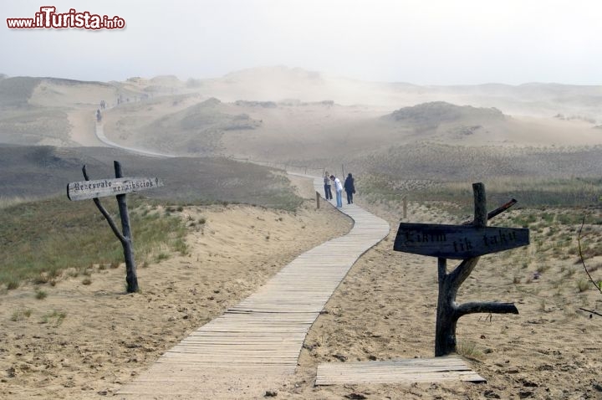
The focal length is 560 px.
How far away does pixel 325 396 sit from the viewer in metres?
5.00

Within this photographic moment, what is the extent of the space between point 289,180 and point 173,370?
114 ft

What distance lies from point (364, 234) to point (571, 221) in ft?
20.3

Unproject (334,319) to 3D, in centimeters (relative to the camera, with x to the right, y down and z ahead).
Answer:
(52, 184, 866)

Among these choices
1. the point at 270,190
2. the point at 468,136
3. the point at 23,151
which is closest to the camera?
the point at 270,190

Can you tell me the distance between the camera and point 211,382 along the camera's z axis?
5.64 m

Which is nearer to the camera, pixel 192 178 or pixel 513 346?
pixel 513 346

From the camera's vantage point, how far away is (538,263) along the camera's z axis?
12.1 m

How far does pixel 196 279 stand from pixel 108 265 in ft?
6.76

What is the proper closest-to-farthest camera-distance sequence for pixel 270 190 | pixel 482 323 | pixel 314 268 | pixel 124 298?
pixel 482 323 < pixel 124 298 < pixel 314 268 < pixel 270 190

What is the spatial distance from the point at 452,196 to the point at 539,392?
2293cm

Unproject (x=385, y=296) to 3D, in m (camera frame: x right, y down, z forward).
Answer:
(1.59, 1.83, 10.59)

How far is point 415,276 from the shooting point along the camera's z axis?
1255 centimetres

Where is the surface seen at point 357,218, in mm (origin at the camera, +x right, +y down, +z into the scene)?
(2325, 775, 23031)

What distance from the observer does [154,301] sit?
9891 millimetres

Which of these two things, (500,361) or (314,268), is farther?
(314,268)

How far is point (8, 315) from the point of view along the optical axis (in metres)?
8.61

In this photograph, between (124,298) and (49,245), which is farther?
(49,245)

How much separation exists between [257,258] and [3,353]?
820 cm

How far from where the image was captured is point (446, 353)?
631cm

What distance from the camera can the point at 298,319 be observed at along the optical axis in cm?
835

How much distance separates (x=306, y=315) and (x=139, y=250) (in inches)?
250

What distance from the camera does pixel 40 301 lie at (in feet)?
31.0
